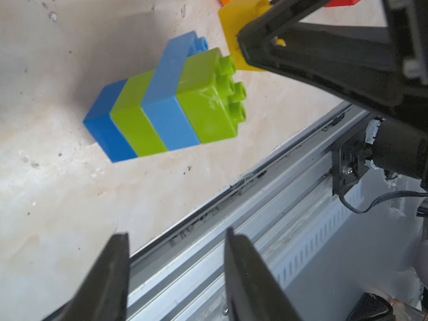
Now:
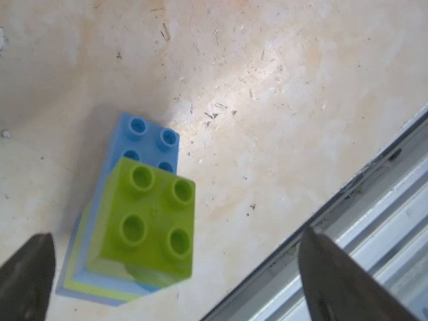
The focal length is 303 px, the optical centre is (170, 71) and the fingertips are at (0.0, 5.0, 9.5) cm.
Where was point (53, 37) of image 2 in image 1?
out of view
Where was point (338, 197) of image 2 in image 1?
[229, 192]
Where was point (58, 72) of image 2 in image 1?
out of view
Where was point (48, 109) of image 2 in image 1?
[93, 16]
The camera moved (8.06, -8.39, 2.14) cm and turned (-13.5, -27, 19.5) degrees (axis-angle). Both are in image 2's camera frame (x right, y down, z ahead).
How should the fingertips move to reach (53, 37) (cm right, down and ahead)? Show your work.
In image 1: out of view, so can't triangulate
Estimated depth ~ 14.2 cm
Right of the camera = (x - centre x) * depth / focal length = (53 - 170) * 14.2 / 303 = -5.5 cm
Down from the camera = (y - centre y) * depth / focal length = (37 - 71) * 14.2 / 303 = -1.6 cm
Offset = (right, down, depth) - fingertips = (-5.5, -1.6, 14.2) - (0.0, 5.0, 9.5) = (-5.5, -6.6, 4.7) cm
If I closed now, would that point be between the fingertips? no
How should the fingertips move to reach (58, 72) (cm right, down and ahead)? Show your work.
In image 1: out of view, so can't triangulate
Estimated depth ~ 14.5 cm
Right of the camera = (x - centre x) * depth / focal length = (58 - 170) * 14.5 / 303 = -5.4 cm
Down from the camera = (y - centre y) * depth / focal length = (72 - 71) * 14.5 / 303 = 0.0 cm
Offset = (right, down, depth) - fingertips = (-5.4, 0.0, 14.5) - (0.0, 5.0, 9.5) = (-5.4, -5.0, 5.0) cm
If I closed now, would that point be between the fingertips? no
